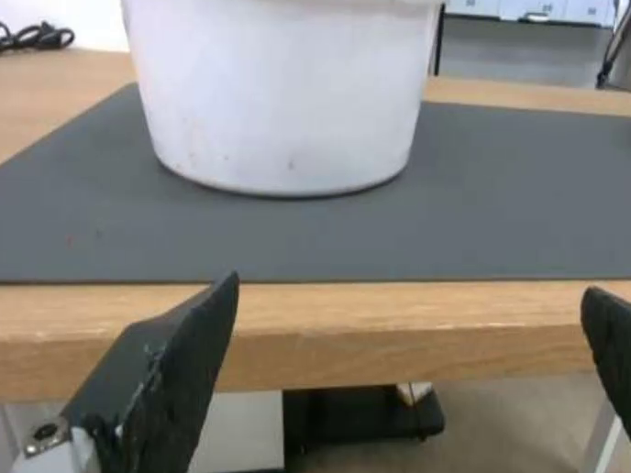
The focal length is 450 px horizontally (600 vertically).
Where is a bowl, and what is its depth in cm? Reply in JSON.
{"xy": [279, 82], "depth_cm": 25.1}
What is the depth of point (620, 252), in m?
0.288
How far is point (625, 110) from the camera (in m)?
0.699
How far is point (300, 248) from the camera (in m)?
0.249
